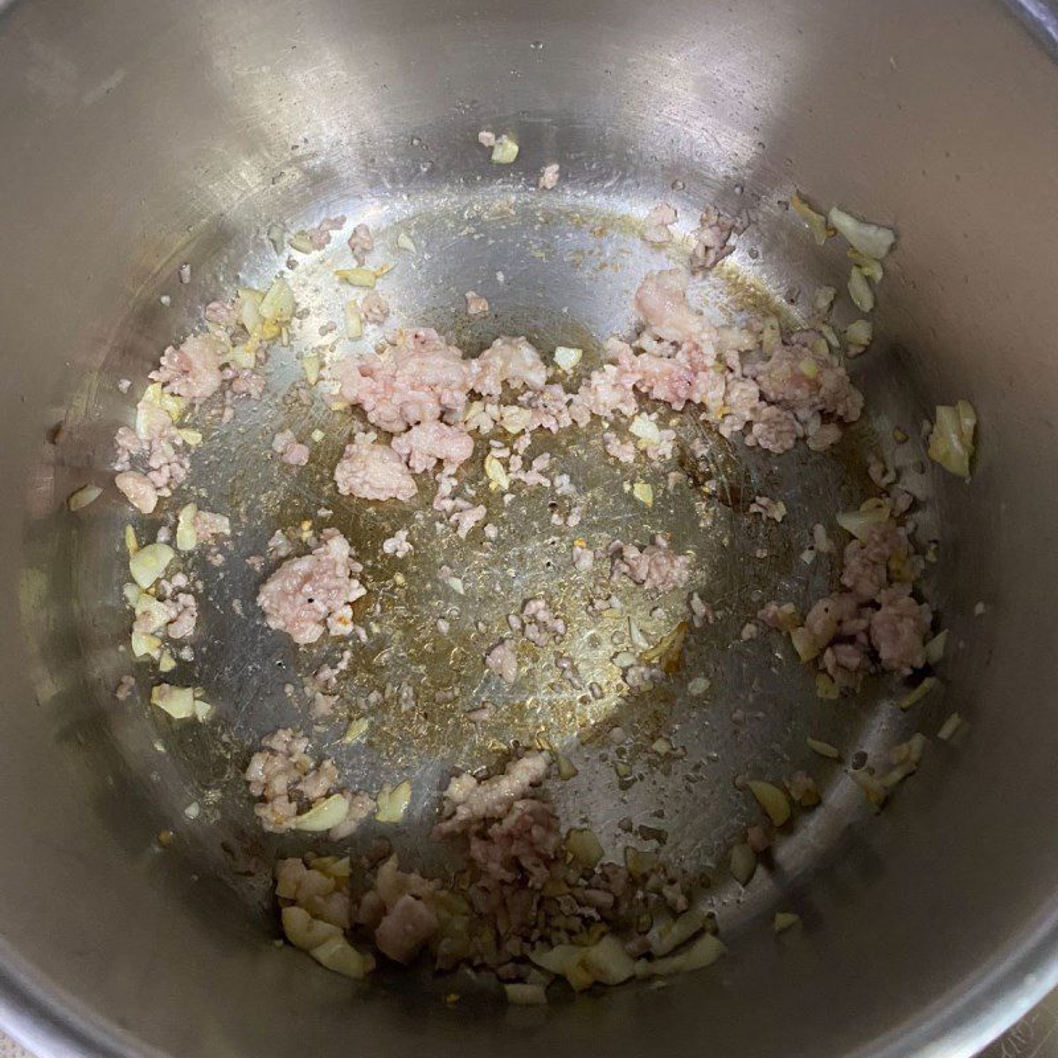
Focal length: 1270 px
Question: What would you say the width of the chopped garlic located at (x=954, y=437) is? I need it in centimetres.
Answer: Somewhere near 0.9cm.

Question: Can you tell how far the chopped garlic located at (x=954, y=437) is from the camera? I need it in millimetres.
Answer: I'd say 265mm.

